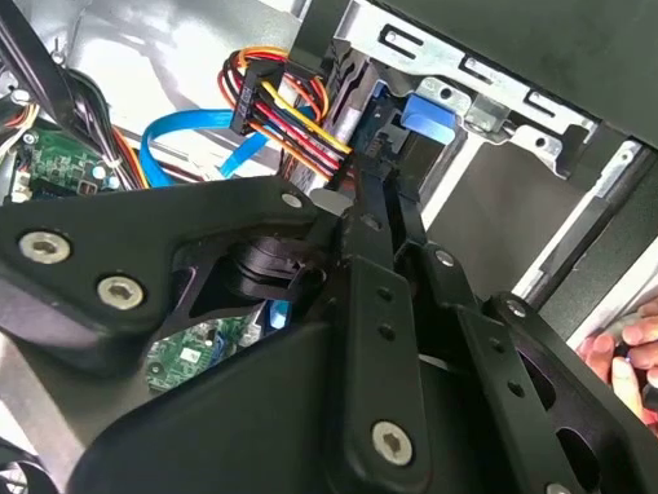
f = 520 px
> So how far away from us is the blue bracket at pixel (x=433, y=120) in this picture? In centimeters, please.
15 centimeters
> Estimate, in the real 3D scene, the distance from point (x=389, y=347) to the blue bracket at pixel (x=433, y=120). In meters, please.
0.09 meters
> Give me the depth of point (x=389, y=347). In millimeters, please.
79 millimeters
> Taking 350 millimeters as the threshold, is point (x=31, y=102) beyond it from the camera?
Nope
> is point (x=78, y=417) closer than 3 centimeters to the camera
Nope
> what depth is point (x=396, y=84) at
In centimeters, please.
16 centimeters
